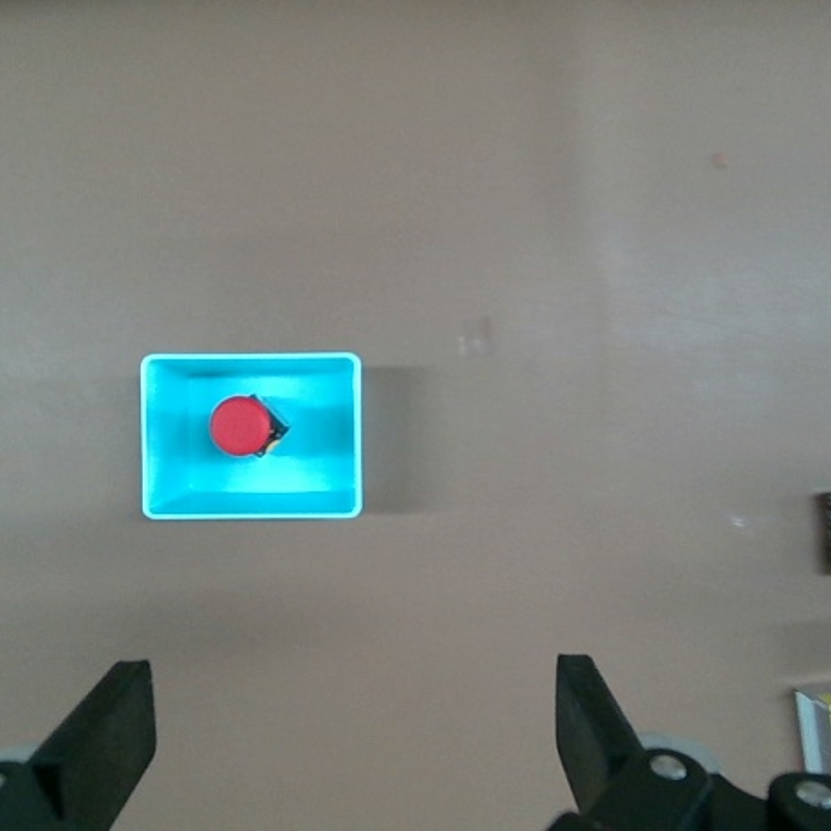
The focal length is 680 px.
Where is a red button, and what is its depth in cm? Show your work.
Location: (242, 421)
Opposite edges: (210, 426), (272, 426)
Apparent size = 272 - 210 = 62 px
Real size ≈ 3.9 cm
Depth = focal length × real size / apparent size = 680 × 3.9 / 62 = 42.8 cm
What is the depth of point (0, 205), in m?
0.513
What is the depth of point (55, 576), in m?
0.516
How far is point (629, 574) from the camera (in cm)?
52.1
